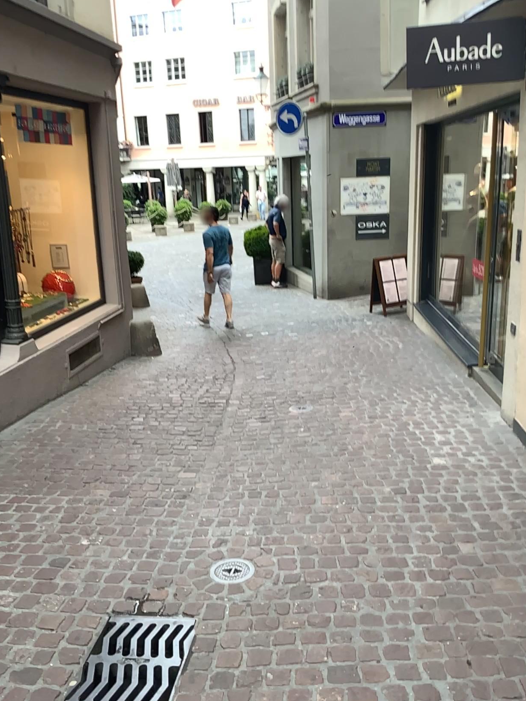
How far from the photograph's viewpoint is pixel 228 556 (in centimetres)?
316

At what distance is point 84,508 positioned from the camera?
3.67 metres

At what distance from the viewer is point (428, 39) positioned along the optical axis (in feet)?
14.3

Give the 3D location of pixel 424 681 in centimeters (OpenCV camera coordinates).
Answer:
(54, 110, 225)

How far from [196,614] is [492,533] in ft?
4.74

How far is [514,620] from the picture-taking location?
8.32ft

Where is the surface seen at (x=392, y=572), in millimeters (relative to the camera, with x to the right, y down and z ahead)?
(560, 959, 2927)

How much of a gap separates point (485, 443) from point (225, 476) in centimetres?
167

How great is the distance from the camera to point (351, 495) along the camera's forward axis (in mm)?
3728

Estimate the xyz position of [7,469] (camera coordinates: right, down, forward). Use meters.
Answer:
(-1.57, 0.73, 4.18)

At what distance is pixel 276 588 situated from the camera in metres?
2.87

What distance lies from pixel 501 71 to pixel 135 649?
153 inches

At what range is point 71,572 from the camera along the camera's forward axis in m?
3.04

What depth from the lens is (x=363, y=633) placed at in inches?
99.7

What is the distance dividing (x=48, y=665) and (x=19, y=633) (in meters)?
0.24

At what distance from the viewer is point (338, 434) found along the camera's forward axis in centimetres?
469
